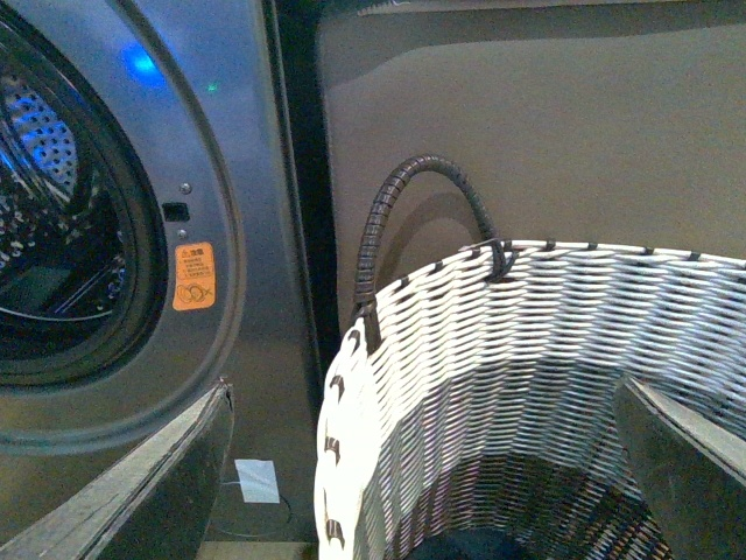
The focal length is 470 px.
The basket near (526, 338): still ahead of the fingertips after they advance 60 centimeters in the direction they face?
=> No.
Does the end effector need a leftward or rightward shift to align with the basket near (526, 338)?
=> Right.
